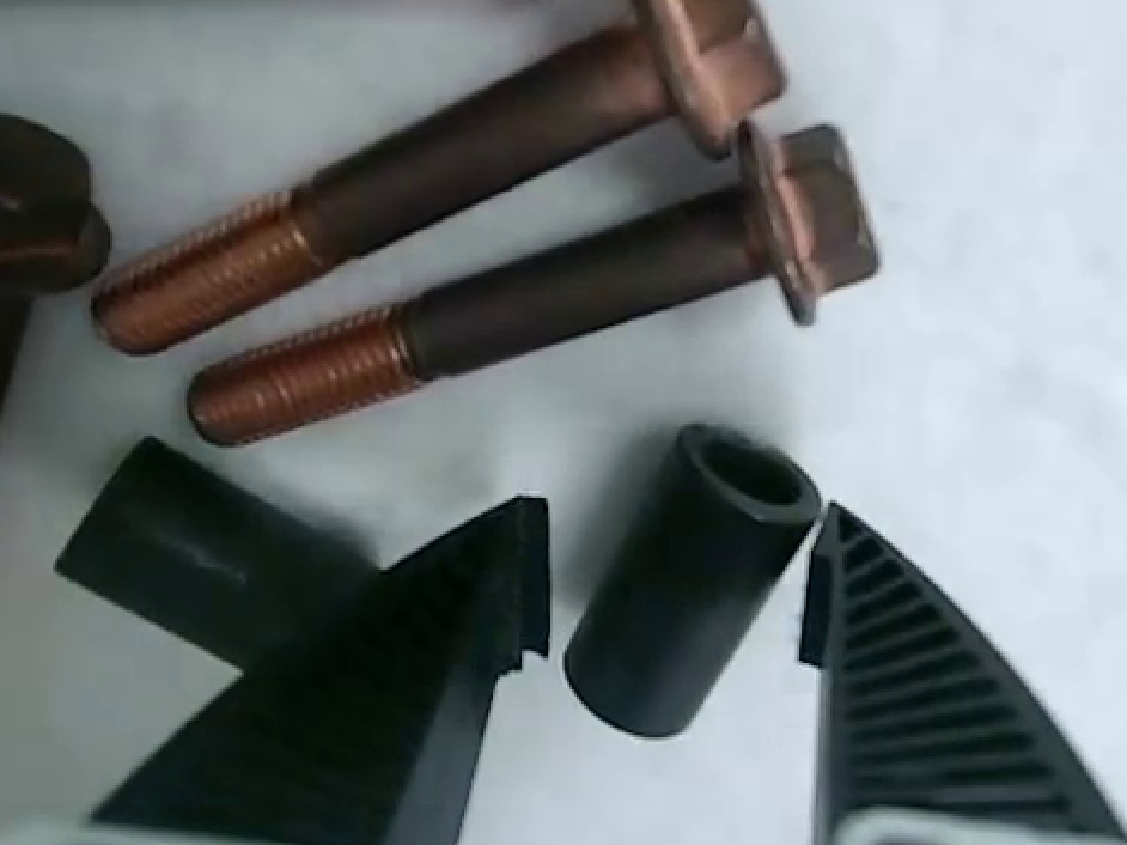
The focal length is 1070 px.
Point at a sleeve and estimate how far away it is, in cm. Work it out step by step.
Position in the image: (685, 575)
Opposite edges: (615, 726), (766, 445)
Size in pixels = √((766 − 615)² + (726 − 445)²) = 319 px
Actual size ≈ 3.6 cm
Depth = focal length × actual size ÷ size in pixels = 1070 × 3.6 ÷ 319 = 12.1 cm
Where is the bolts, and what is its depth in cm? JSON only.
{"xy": [434, 166], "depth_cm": 9.6}
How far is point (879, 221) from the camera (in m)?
0.110
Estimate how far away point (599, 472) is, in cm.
12.6
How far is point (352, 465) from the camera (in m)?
0.126
